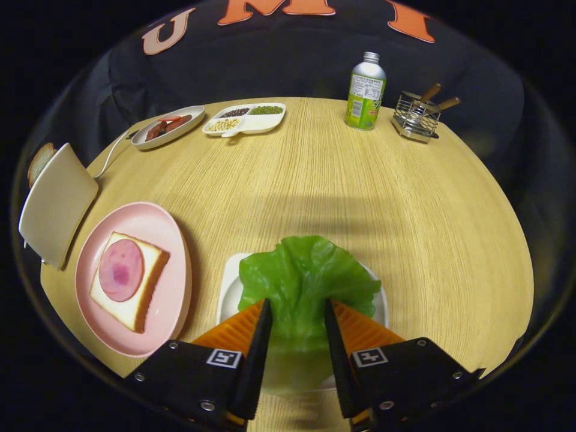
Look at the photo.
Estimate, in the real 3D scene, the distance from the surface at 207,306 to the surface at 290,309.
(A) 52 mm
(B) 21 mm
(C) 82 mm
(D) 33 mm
(C)
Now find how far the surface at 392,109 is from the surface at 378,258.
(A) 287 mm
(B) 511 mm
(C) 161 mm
(B)
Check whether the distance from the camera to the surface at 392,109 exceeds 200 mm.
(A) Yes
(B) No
(A)
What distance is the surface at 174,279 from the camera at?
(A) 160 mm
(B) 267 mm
(A)
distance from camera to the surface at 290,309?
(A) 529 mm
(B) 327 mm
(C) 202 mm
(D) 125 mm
(D)
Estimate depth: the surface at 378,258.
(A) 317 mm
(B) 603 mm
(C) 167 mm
(C)
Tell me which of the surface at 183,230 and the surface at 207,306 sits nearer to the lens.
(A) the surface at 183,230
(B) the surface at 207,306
(B)
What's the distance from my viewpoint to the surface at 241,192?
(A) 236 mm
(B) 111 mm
(A)
